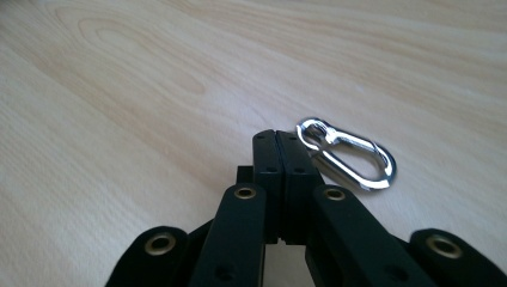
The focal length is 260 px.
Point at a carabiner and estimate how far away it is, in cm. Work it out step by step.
Pixel: (313, 129)
Edges: (301, 121), (392, 180)
Size in pixels = √((392 - 301)² + (180 - 121)²) = 108 px
Real size ≈ 5.0 cm
Depth = focal length · real size / size in pixels = 260 · 5.0 / 108 = 12.0 cm
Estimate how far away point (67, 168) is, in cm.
13.4
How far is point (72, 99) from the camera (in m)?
0.16
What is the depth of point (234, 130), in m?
0.14
